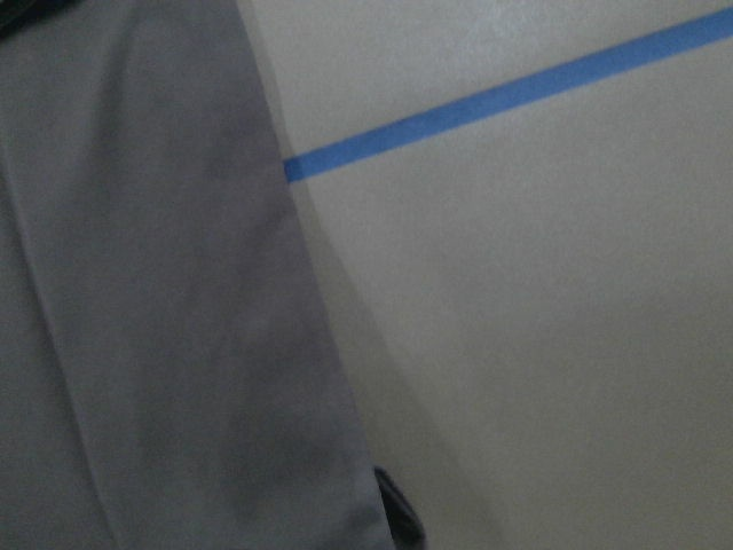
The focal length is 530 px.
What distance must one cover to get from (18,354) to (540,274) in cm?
21.0

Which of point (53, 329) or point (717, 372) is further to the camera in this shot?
point (53, 329)

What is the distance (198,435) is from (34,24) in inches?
7.79

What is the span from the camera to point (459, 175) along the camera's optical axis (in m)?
0.190

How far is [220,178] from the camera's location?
20.5 cm

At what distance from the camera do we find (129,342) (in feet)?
0.684

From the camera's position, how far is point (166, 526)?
19.5cm

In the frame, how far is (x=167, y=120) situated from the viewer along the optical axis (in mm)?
212

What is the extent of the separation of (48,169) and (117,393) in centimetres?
10.3

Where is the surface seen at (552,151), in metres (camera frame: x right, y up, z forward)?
(0.064, 0.042, 0.184)

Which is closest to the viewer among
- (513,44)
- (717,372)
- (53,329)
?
(717,372)

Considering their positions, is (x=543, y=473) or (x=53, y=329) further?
(x=53, y=329)

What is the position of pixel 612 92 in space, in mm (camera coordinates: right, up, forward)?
(84, 62, 182)

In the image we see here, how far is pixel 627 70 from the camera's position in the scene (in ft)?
0.594

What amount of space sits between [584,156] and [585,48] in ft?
0.128

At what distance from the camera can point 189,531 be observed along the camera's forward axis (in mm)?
193

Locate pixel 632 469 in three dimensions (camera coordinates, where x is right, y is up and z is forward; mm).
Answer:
(84, -62, 167)

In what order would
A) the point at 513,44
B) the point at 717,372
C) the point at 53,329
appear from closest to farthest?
the point at 717,372
the point at 513,44
the point at 53,329

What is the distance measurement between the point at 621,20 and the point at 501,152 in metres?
0.061

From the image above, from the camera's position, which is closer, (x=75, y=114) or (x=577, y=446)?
(x=577, y=446)

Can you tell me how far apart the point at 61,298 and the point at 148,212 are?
52 millimetres

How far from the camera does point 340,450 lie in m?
0.188

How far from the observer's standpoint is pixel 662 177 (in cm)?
17.5
